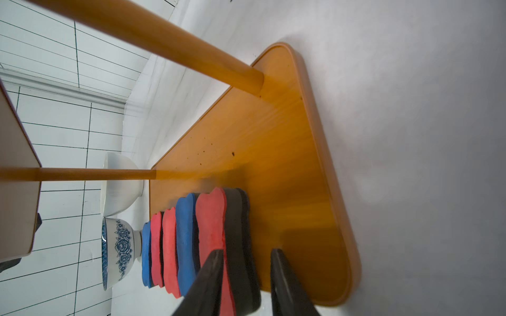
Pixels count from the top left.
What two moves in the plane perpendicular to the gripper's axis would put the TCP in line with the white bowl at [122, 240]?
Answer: The sideways and vertical offset from the gripper's axis to the white bowl at [122, 240] is 22.4 cm to the left and 17.6 cm down.
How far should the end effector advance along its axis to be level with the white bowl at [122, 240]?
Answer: For the fingertips to be even with the white bowl at [122, 240], the arm must advance 15.7 cm.
